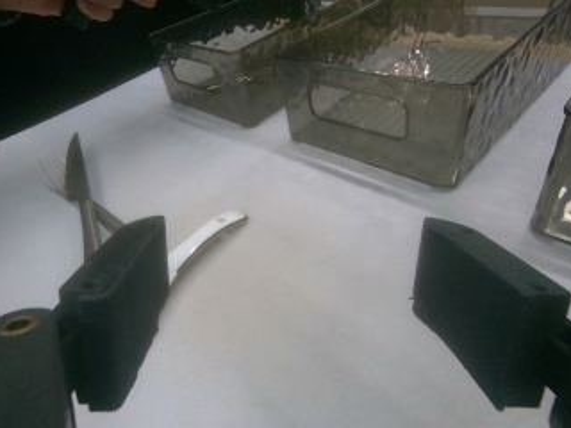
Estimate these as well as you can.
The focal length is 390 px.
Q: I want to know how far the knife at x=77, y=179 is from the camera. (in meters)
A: 0.340 meters.
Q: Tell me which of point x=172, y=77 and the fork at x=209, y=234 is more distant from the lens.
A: Point x=172, y=77.
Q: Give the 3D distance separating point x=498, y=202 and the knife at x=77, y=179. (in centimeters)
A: 33.8 centimeters.
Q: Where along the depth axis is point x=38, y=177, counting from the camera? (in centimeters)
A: 37.7 centimeters.
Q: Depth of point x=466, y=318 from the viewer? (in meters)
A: 0.085 meters.
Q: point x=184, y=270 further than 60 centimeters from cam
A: No.
